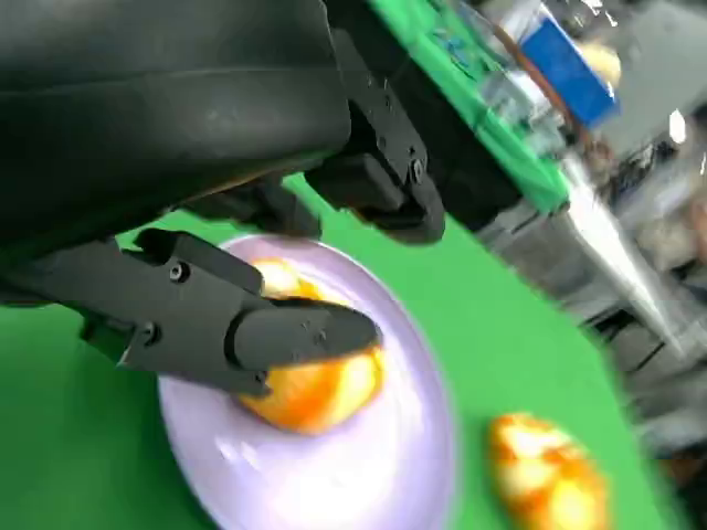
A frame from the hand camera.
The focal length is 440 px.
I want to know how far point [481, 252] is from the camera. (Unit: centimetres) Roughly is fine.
59

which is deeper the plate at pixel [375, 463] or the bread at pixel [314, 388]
plate

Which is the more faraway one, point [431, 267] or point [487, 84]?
point [487, 84]

